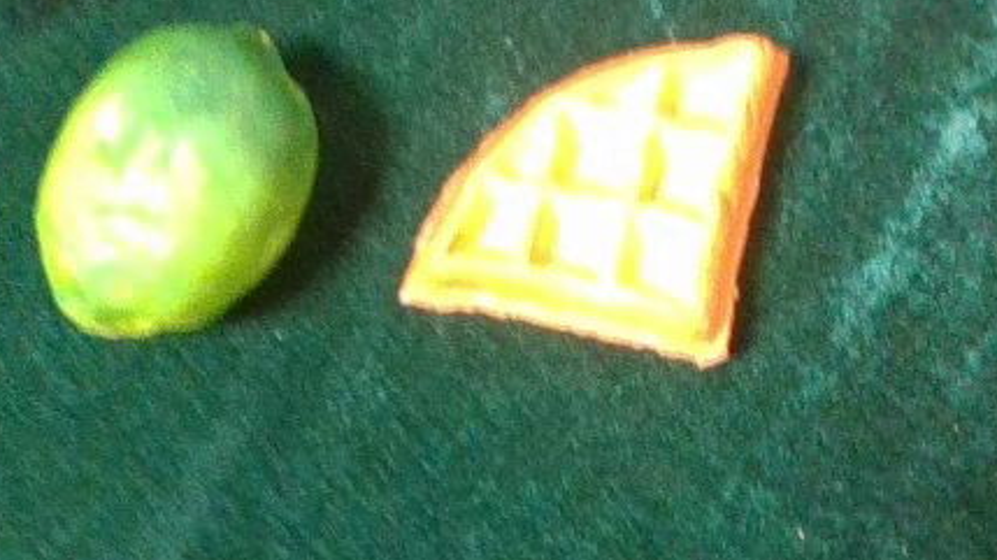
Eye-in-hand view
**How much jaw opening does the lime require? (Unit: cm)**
6.8

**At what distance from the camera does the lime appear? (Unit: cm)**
34.4

